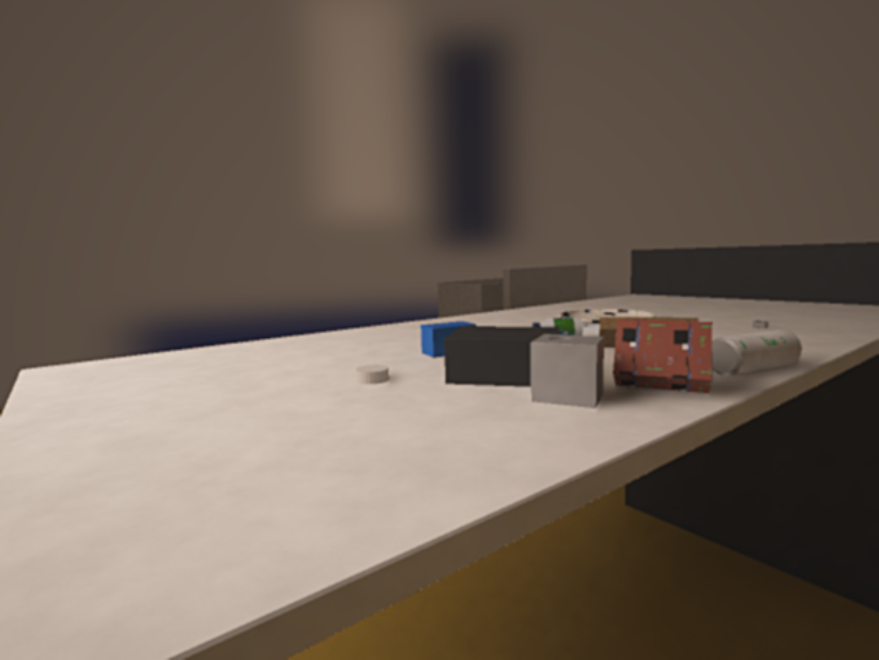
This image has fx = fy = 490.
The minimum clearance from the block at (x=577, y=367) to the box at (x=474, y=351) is 0.6 cm.
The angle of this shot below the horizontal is 8°.
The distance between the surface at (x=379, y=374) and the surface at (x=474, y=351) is 14.0 cm.
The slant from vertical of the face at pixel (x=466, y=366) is 0°.
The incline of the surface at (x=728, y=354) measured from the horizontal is 89°.
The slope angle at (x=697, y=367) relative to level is 56°.
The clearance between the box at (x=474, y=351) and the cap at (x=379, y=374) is 8.7 cm.
